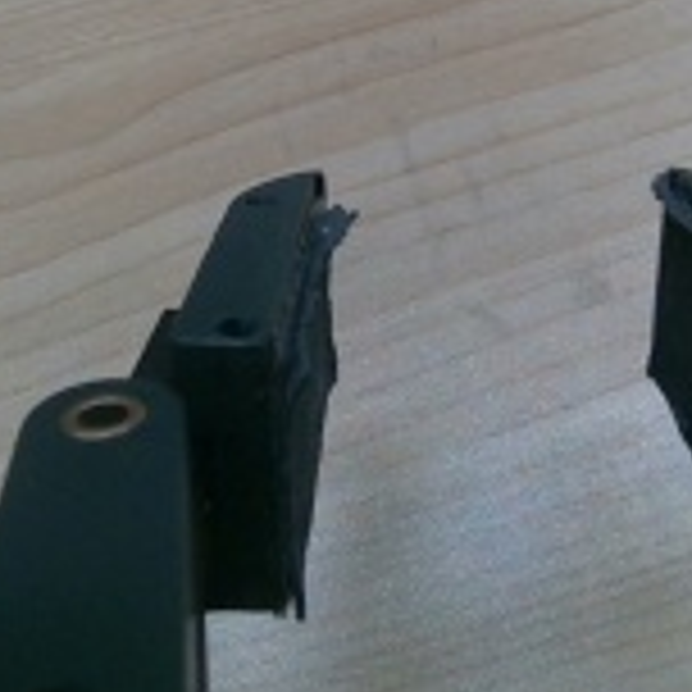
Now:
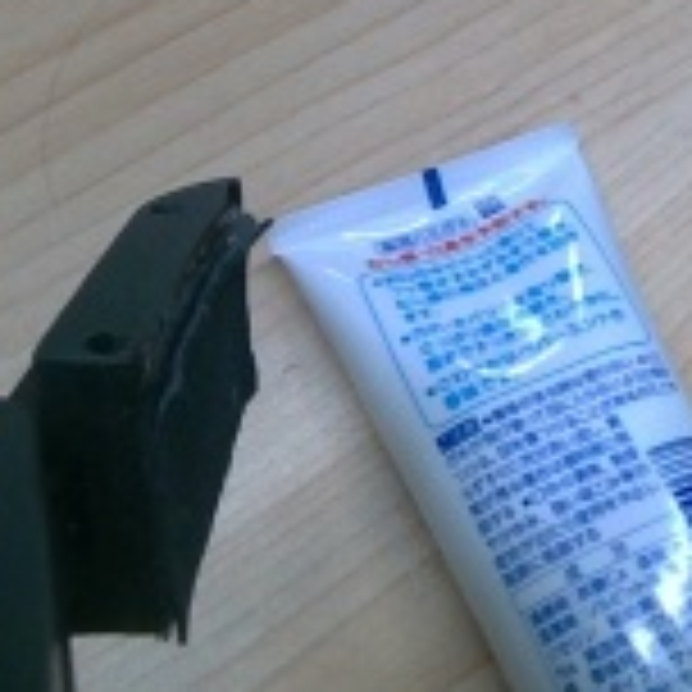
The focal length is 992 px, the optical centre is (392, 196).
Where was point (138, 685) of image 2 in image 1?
out of view
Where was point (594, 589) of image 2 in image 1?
out of view
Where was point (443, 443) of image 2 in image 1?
out of view
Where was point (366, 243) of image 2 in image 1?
out of view
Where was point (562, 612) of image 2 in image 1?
out of view
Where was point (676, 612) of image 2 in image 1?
out of view
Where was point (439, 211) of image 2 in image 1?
out of view
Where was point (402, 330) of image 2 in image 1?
out of view
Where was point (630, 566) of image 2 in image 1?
out of view
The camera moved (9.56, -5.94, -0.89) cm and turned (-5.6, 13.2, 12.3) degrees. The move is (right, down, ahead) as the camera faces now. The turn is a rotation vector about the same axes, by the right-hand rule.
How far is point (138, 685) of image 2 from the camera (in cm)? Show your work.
Match in image 1: out of view, so can't triangulate
Estimated depth ≈ 15.7 cm
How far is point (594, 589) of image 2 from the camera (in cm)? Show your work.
Match in image 1: out of view, so can't triangulate
Estimated depth ≈ 13.7 cm
